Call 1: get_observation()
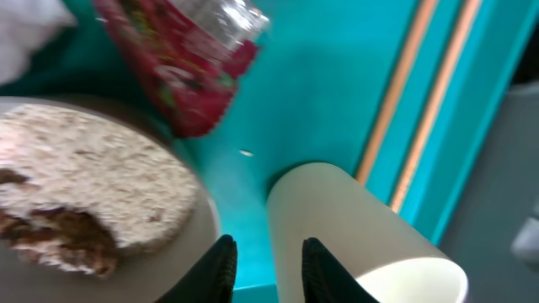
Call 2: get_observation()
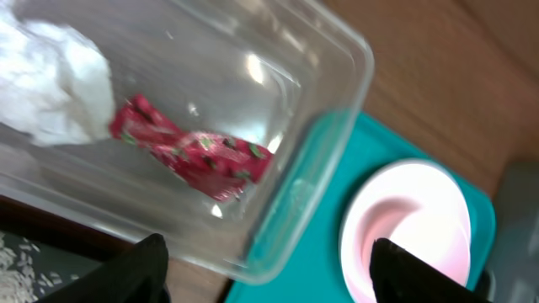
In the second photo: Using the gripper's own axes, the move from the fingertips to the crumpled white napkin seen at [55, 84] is 15.5 centimetres left, 3.0 centimetres up and 12.5 centimetres forward.
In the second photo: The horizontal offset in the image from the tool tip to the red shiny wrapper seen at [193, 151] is 6.2 centimetres left.
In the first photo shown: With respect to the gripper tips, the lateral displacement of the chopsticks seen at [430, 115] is 9.9 centimetres right.
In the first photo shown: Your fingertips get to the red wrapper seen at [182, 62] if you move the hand 2.9 centimetres left, 5.9 centimetres up and 2.7 centimetres forward.
